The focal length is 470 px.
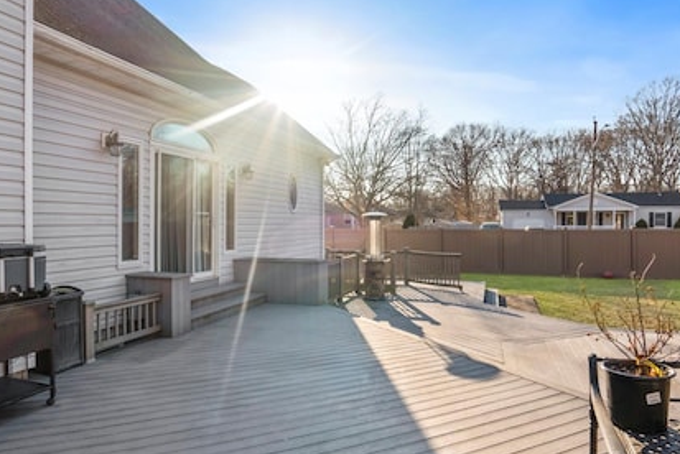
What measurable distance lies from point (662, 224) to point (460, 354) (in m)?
28.5

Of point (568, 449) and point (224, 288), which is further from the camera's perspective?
point (224, 288)

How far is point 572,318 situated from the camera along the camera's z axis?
30.1ft

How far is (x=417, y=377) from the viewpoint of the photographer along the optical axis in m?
4.40

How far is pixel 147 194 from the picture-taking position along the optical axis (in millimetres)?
6428

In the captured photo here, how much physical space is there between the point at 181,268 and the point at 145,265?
894mm

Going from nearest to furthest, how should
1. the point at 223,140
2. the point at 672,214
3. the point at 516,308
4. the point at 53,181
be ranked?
the point at 53,181 < the point at 223,140 < the point at 516,308 < the point at 672,214

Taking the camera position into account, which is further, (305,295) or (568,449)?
(305,295)

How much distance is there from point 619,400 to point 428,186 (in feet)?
102

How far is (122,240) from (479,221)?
31.6 m

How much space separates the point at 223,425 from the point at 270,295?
521 centimetres

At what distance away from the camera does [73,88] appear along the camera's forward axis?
17.4ft

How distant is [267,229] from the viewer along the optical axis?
32.1ft

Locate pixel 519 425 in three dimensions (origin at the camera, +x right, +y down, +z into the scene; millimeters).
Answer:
(1277, 1421, 3385)

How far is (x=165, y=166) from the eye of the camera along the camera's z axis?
6857 millimetres

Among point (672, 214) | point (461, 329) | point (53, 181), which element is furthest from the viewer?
point (672, 214)

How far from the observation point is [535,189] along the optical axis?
35.4 metres

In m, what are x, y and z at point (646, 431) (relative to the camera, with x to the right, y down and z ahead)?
(1.21, 0.81, 1.89)

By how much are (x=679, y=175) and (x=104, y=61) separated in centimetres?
3621

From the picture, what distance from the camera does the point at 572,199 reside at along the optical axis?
93.1 feet

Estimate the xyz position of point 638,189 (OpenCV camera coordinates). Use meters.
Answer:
(20.09, -2.49, 32.58)

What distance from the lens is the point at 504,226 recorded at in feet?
96.1

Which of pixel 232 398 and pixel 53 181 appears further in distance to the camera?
pixel 53 181
